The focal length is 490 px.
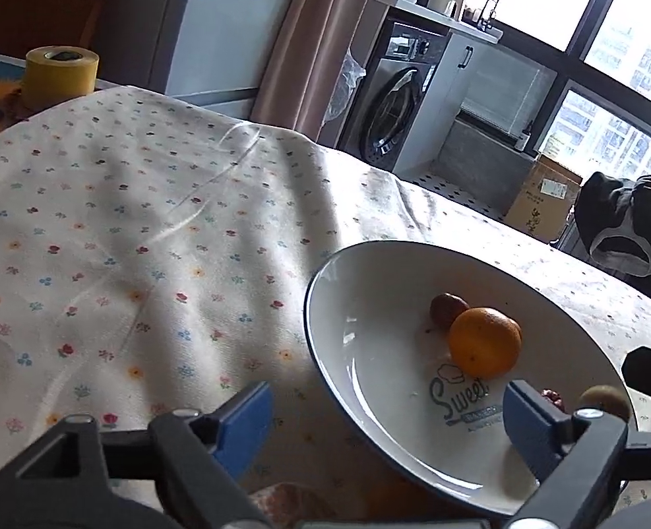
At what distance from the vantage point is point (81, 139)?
0.372m

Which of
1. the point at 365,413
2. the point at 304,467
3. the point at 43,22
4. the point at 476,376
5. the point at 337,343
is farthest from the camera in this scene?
the point at 43,22

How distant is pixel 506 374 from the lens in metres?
0.293

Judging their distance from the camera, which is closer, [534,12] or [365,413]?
[365,413]

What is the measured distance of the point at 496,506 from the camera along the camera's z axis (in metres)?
0.182

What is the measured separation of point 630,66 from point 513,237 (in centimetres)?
242.8

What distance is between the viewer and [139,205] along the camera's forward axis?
320mm

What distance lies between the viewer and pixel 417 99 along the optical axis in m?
2.024

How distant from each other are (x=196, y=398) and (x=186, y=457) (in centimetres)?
13.5

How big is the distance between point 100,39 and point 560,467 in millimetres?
1126

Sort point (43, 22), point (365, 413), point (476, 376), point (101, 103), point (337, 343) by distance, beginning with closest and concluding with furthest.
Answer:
point (365, 413), point (337, 343), point (476, 376), point (101, 103), point (43, 22)

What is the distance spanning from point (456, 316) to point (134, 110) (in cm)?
37.0

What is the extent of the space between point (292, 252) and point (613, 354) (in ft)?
0.925

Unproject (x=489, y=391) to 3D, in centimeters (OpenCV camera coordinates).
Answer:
(9.6, 7.6, 27.4)

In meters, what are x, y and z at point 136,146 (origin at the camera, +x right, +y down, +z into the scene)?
(-0.166, -0.101, 0.395)

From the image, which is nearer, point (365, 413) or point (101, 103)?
point (365, 413)

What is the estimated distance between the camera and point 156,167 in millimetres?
377

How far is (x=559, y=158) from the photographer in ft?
8.351

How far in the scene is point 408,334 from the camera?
29.4 centimetres

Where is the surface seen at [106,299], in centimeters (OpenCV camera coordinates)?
(-11.7, 1.8, 24.2)

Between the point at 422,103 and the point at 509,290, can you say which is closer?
the point at 509,290

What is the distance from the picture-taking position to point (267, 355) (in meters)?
0.249

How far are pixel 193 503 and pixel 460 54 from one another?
2.439 m
